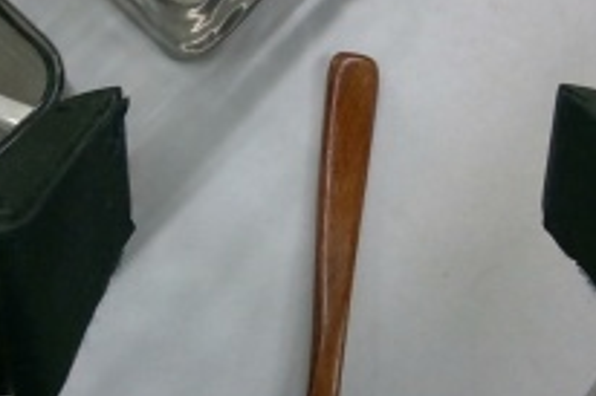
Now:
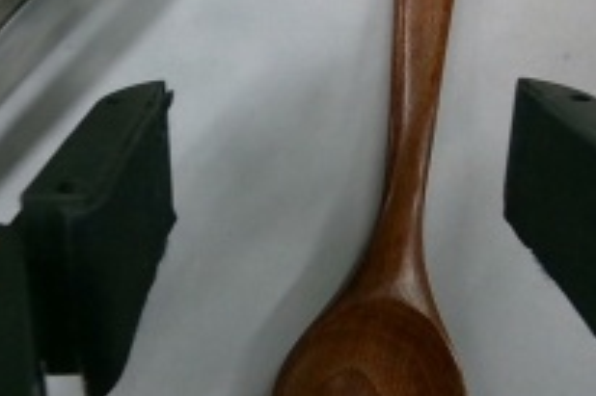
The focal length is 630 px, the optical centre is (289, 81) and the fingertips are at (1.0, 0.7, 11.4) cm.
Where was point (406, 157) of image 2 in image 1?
[324, 362]
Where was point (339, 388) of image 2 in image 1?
out of view
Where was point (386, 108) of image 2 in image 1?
[310, 320]
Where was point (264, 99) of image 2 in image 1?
[219, 313]
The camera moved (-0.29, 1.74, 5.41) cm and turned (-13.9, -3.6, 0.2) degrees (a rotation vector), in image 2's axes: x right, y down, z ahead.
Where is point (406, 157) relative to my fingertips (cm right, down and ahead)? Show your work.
Same point in image 1: (324, 362)
Lens distortion: small
With the camera's turn undone = (324, 362) rotated by (13.9, 3.6, -0.2) degrees = (361, 194)
Shift in x = 361 - 406 = -45 px
Pixels from centre = 361 - 289 = 72 px
Depth = (focal length * move right - pixels from centre * move ahead) / shift = (630 * (-0.29) - 72 * 5.41) / (-45) = (-182.7 - 389.52) / (-45) = -572.22 / (-45) = 12.7 cm
Right of the camera = (x - centre x) * depth / focal length = (406 - 289) * 12.7 / 630 = 2.4 cm
Down from the camera = (y - centre y) * depth / focal length = (157 - 81) * 12.7 / 630 = 1.5 cm
From the fingertips = (right, down, depth) - fingertips = (2.4, 1.5, 12.7) - (1.0, 0.7, 11.4) = (1.4, 0.8, 1.3) cm
Between the fingers? maybe
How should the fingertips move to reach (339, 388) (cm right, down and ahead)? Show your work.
Same point in image 1: out of view, so can't triangulate
Depth ≈ 12.1 cm
Right of the camera = (x - centre x) * depth / focal length = (339 - 289) * 12.1 / 630 = 1.0 cm
Down from the camera = (y - centre y) * depth / focal length = (388 - 81) * 12.1 / 630 = 5.9 cm
From the fingertips = (right, down, depth) - fingertips = (1.0, 5.9, 12.1) - (1.0, 0.7, 11.4) = (0.0, 5.2, 0.7) cm
Between the fingers? no
